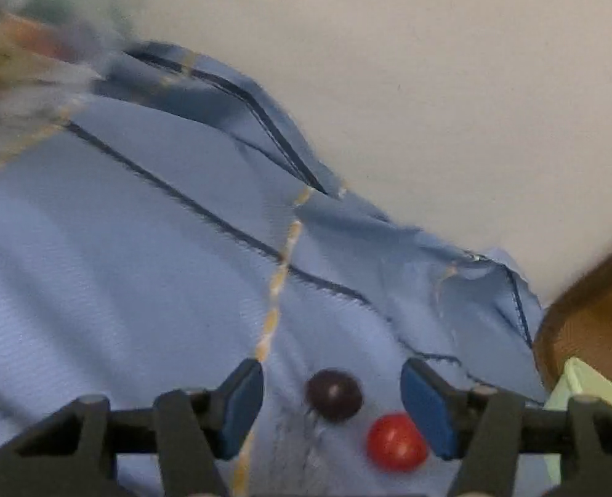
Is pixel <544, 448> in excess of 200 mm from the lens? Return a boolean.
Answer: False
What's the camera's distance to pixel <101, 210>? Use a full sentence.
Answer: From where the picture was taken, pixel <101, 210> is about 198 mm away.
Which of pixel <201, 367> and pixel <359, 249> is the camera farther from? Use a full sentence.
Answer: Given pixel <201, 367> and pixel <359, 249>, the farther one from the lens is pixel <359, 249>.
Guess how far pixel <250, 271> is from the lens. Use a full sentence.
Answer: Seen from the camera, pixel <250, 271> lies at a depth of 233 mm.
What is the true 3D distance from pixel <101, 210> to pixel <250, 271>? Use a full sentence.
Answer: Pixel <250, 271> lies at a distance from pixel <101, 210> of about 81 mm.
What's the depth to pixel <401, 162>? Use a full sentence.
Answer: Pixel <401, 162> sits 338 mm from the camera.
Pixel <209, 489> from pixel <359, 249>, distance? Use a full sentence.
Answer: The 3D distance between pixel <209, 489> and pixel <359, 249> comes to 265 mm.
